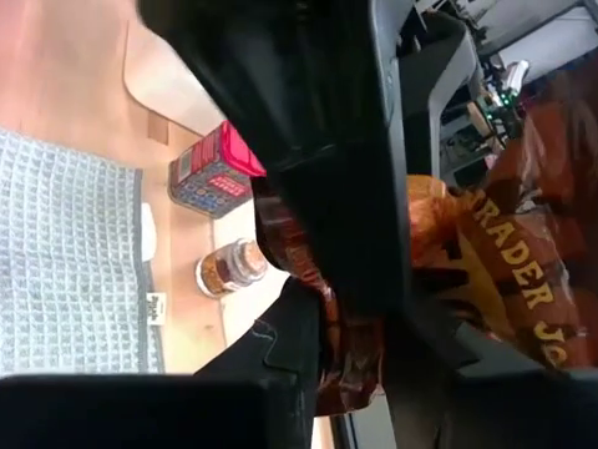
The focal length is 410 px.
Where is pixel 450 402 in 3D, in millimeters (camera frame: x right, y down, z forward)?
(23, 27, 61)

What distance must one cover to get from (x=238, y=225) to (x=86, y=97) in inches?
7.07

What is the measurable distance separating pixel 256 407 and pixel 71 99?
0.37 metres

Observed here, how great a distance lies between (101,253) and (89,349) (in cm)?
6.7

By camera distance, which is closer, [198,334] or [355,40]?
[355,40]

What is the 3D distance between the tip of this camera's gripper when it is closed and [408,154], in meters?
0.04

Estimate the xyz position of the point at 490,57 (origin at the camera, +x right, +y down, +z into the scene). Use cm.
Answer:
(191.0, -165.9, 393.9)

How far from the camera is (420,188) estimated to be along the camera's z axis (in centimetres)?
10.3

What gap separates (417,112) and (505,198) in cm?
3.9

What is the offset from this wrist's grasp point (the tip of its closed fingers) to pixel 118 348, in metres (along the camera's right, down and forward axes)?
(-0.137, 0.067, 0.173)

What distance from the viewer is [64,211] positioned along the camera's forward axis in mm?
288

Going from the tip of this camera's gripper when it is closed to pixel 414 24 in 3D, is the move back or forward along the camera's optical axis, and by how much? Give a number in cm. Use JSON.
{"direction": "forward", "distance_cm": 3.0}

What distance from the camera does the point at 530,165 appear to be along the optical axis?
92 millimetres

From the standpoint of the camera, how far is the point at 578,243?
0.09 m

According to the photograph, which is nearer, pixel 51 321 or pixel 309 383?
pixel 309 383

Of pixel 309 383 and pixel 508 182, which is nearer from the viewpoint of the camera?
pixel 309 383

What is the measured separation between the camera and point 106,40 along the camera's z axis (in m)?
0.39

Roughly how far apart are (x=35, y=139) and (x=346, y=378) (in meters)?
0.30

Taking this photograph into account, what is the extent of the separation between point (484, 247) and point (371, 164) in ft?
0.13

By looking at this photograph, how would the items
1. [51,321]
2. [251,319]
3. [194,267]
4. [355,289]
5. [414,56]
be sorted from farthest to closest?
[251,319], [194,267], [51,321], [414,56], [355,289]

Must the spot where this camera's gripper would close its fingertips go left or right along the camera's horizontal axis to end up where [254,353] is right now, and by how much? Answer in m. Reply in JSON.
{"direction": "left", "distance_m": 0.022}

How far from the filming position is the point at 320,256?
0.277 feet

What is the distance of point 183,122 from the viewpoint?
0.42 meters

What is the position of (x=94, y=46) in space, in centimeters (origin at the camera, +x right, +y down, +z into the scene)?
(-18.6, -16.2, 37.3)

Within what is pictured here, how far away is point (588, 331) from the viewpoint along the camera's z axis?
0.09 m

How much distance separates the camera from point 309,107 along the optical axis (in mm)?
78

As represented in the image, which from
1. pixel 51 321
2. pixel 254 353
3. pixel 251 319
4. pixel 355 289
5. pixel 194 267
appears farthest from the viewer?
pixel 251 319
